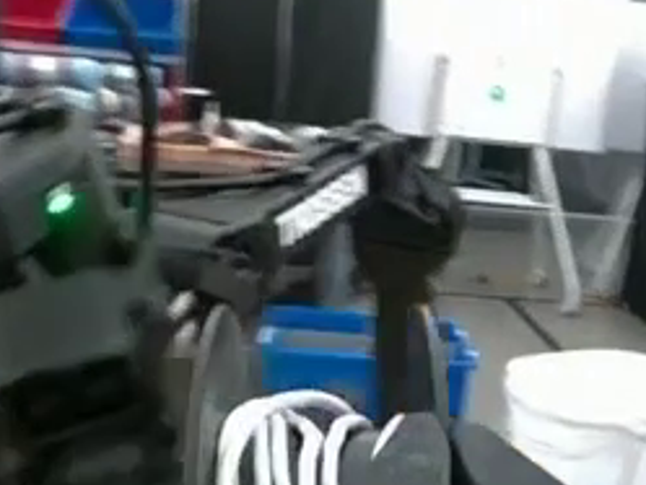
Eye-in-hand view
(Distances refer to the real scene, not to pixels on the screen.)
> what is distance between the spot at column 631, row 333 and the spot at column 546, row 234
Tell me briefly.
The distance is about 3.7 ft.
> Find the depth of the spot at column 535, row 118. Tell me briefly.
Maybe 16.6 ft.
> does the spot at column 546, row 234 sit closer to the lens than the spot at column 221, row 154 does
no
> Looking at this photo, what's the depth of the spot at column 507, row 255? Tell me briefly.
18.1 ft from the camera.
